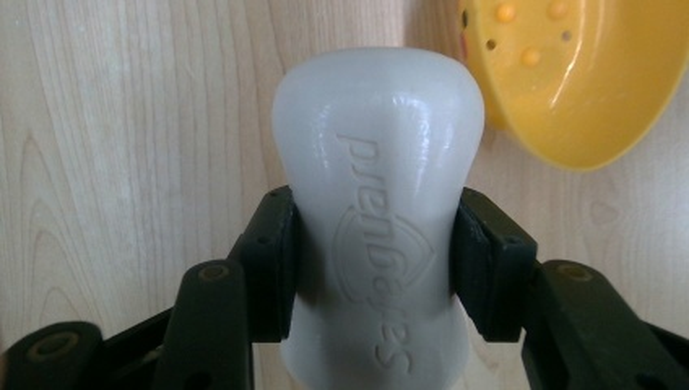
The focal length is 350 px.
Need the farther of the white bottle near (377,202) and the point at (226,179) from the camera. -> point at (226,179)
